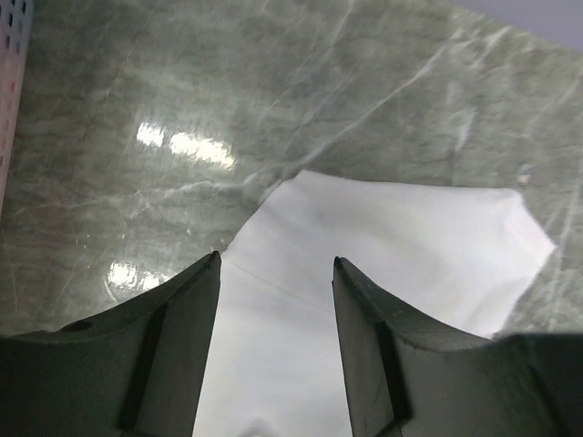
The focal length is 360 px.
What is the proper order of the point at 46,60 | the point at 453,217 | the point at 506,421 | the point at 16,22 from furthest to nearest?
the point at 453,217
the point at 46,60
the point at 16,22
the point at 506,421

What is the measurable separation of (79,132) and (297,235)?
0.508ft

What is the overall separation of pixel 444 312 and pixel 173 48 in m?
0.267

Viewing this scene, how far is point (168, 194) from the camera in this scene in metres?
0.235

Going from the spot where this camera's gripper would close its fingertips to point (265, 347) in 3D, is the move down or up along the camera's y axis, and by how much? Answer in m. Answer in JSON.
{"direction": "down", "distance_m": 0.076}

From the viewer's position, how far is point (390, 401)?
2.58 inches

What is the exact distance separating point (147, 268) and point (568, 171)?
314 millimetres

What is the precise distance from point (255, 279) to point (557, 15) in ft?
0.857

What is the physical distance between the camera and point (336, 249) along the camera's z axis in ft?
0.836

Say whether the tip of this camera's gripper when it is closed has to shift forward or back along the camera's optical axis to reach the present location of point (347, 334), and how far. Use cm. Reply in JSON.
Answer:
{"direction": "back", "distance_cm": 3.5}

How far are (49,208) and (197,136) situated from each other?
0.349 feet

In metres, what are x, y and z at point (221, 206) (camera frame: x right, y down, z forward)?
(-0.046, -0.010, 0.240)

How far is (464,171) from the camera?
0.254 m

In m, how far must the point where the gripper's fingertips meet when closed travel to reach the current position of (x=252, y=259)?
0.103

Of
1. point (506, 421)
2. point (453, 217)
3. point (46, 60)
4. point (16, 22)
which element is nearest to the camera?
point (506, 421)

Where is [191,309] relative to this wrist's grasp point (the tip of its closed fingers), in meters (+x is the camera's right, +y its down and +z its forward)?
(-0.024, 0.010, -0.041)

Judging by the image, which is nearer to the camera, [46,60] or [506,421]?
[506,421]

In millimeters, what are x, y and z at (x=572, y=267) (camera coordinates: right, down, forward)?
(223, 37, 279)

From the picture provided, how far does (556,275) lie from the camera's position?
10.97 inches

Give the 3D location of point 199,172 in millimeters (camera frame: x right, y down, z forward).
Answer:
(-59, -32, 235)

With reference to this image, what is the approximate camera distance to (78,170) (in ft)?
0.743

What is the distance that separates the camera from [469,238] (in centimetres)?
26.4

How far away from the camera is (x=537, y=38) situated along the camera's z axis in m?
0.241

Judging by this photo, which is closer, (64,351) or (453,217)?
(64,351)

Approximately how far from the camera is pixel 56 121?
21.9cm

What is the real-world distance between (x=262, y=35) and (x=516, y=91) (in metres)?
0.179

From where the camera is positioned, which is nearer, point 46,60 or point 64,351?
point 64,351
